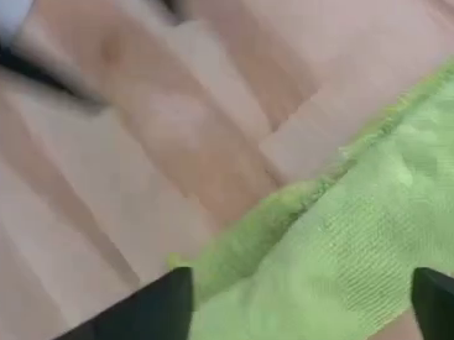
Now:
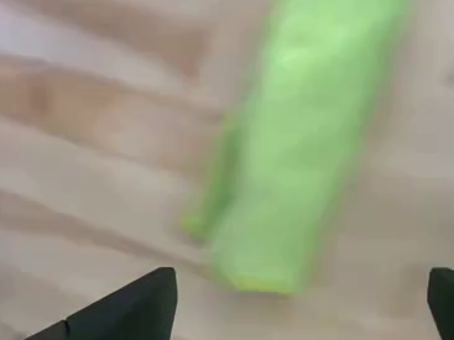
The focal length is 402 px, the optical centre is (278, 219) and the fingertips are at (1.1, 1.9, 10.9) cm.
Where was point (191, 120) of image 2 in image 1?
[250, 166]
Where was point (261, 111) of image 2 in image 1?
[326, 209]
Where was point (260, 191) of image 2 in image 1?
[279, 299]
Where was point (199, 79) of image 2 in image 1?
[280, 128]
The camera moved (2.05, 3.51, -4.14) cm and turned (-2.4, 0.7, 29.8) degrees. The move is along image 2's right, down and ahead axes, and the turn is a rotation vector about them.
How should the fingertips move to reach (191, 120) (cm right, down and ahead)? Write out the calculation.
In image 1: (250, 166)
Lens distortion: small
Without the rotation = (250, 166) rotated by (2.4, -0.7, -29.8) degrees = (218, 172)
Disparity in y = 172 - 120 = 52 px
Pixels from centre = 172 - 219 = -47 px
Depth = (focal length * move down - pixels from centre * move ahead) / disparity = (402 * 3.51 - (-47) * (-4.14)) / 52 = (1411.02 - 194.58) / 52 = 1216.44 / 52 = 23.4 cm
Right of the camera = (x - centre x) * depth / focal length = (191 - 278) * 23.4 / 402 = -5.1 cm
Down from the camera = (y - centre y) * depth / focal length = (120 - 219) * 23.4 / 402 = -5.8 cm
From the fingertips = (right, down, depth) - fingertips = (-5.1, -5.8, 23.4) - (1.1, 1.9, 10.9) = (-6.2, -7.7, 12.5) cm
Between the fingers? no
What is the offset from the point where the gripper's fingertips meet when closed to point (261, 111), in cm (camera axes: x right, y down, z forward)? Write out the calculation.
In image 1: (326, 209)
Lens distortion: small
Without the rotation = (326, 209) rotated by (2.4, -0.7, -29.8) degrees = (306, 172)
Disparity in y = 172 - 111 = 61 px
Pixels from centre = 172 - 219 = -47 px
Depth = (focal length * move down - pixels from centre * move ahead) / disparity = (402 * 3.51 - (-47) * (-4.14)) / 61 = (1411.02 - 194.58) / 61 = 1216.44 / 61 = 19.9 cm
Right of the camera = (x - centre x) * depth / focal length = (261 - 278) * 19.9 / 402 = -0.8 cm
Down from the camera = (y - centre y) * depth / focal length = (111 - 219) * 19.9 / 402 = -5.3 cm
From the fingertips = (right, down, depth) - fingertips = (-0.8, -5.3, 19.9) - (1.1, 1.9, 10.9) = (-1.9, -7.2, 9.0) cm
Between the fingers? no
